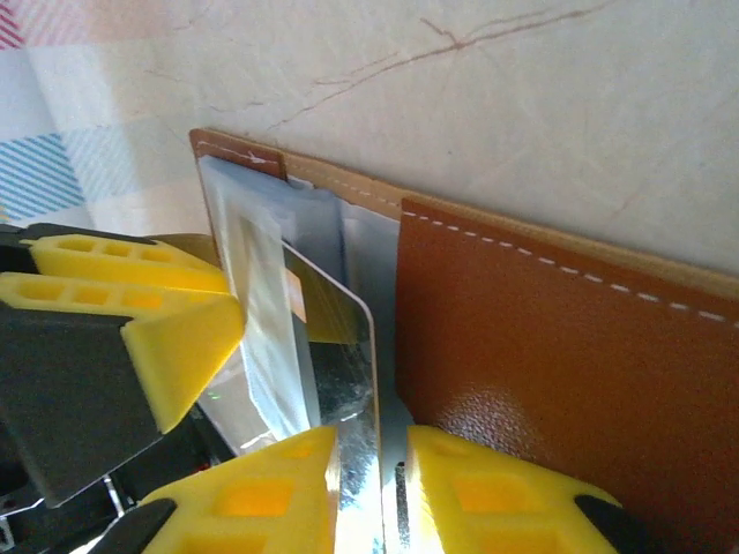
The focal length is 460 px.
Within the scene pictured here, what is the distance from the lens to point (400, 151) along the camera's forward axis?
79 millimetres

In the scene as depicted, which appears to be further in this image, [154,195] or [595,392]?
[154,195]

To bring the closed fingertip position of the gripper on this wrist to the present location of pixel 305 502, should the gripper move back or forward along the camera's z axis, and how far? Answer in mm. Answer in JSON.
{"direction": "back", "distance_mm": 30}

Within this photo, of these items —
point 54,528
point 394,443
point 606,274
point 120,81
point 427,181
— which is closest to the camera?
point 606,274

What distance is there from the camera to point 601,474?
0.209 ft

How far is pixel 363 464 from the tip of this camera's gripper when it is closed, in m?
0.007

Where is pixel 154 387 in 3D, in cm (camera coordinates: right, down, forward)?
(-5.5, 2.8, 11.7)

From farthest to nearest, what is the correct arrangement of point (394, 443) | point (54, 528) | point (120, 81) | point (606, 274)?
point (54, 528) > point (120, 81) > point (394, 443) > point (606, 274)

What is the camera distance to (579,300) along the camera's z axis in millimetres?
57

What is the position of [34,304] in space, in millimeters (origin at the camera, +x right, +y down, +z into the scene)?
(-79, 6, 108)

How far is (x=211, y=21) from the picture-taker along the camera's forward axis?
11.6 cm

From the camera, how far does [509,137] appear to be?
0.201ft

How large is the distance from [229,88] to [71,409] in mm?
92

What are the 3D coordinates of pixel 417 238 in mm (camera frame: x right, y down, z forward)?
(9, -7, 77)

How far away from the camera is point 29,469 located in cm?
11.4

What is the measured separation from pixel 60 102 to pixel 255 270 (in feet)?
1.251

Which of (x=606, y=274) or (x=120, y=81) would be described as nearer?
(x=606, y=274)

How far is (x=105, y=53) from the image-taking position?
8.26 inches

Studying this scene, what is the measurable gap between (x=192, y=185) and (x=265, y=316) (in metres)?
0.087

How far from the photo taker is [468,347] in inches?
2.97

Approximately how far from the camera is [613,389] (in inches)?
2.27

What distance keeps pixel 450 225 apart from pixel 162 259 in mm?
120

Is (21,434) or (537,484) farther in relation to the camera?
(21,434)

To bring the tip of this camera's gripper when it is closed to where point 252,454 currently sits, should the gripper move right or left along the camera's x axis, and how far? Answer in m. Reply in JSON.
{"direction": "left", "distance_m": 0.021}

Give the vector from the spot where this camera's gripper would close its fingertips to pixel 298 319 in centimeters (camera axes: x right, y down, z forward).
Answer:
(-1.6, -2.6, 0.6)

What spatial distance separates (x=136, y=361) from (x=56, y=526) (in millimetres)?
282

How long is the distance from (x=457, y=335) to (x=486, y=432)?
0.059 ft
